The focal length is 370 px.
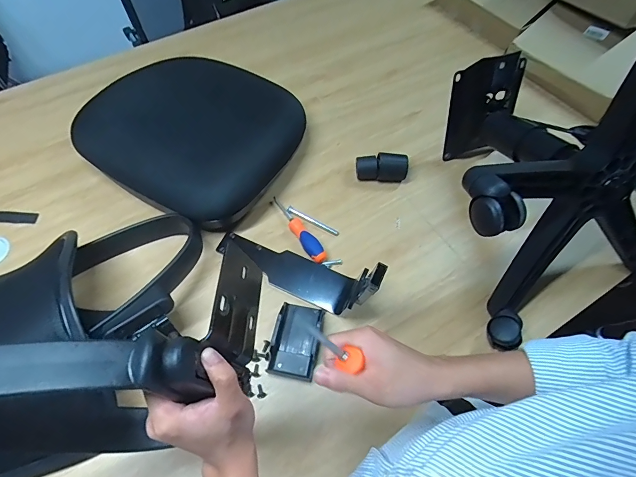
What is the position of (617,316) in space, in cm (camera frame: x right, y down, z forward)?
(105.8, 27.6, 131.3)

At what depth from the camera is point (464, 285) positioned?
71.5cm

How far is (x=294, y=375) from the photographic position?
0.63 meters

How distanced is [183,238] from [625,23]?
3.837 feet

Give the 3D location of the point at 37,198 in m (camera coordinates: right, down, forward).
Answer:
(-0.624, -0.088, 0.824)

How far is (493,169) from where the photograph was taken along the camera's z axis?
1.533 feet

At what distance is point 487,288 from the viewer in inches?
27.86

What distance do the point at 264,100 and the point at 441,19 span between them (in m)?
0.71

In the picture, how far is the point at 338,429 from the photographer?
61.1cm

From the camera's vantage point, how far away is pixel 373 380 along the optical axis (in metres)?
0.35

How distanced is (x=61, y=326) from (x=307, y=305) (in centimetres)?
38.8

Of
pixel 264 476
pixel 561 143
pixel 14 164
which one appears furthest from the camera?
pixel 14 164

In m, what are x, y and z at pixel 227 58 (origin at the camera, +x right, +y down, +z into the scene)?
(-0.257, -0.512, 1.055)

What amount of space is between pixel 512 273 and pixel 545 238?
3.52 inches

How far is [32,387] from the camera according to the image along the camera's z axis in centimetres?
25.0

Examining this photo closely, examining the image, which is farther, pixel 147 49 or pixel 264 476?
pixel 147 49

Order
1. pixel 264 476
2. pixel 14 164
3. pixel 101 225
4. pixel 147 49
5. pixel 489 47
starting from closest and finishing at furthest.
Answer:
pixel 264 476 < pixel 101 225 < pixel 14 164 < pixel 147 49 < pixel 489 47

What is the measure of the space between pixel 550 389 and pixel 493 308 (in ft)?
1.02

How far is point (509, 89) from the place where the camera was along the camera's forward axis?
77.3 cm

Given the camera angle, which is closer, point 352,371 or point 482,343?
point 352,371

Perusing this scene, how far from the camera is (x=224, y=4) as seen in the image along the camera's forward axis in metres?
1.27

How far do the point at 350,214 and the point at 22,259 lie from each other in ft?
2.26
